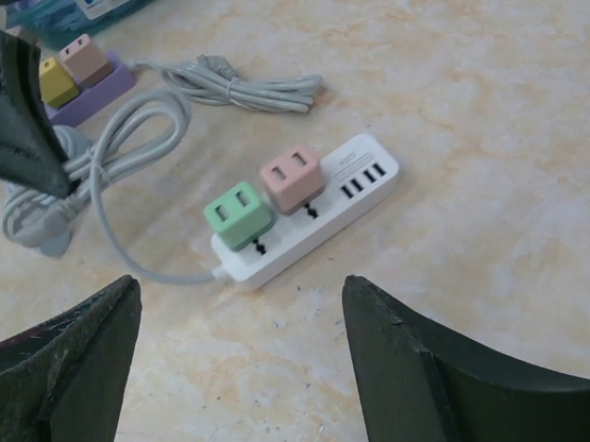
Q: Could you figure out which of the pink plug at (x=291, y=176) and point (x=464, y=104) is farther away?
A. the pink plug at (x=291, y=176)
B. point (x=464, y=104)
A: B.
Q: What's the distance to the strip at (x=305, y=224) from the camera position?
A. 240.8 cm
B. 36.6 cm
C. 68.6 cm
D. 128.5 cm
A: B.
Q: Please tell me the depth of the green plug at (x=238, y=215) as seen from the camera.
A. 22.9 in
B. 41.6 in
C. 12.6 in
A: C.
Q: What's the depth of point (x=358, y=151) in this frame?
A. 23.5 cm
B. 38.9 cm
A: B.
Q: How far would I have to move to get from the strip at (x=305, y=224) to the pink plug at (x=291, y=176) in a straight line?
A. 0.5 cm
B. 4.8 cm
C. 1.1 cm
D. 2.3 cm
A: B.
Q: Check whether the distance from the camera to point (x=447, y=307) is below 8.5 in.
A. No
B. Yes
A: A.
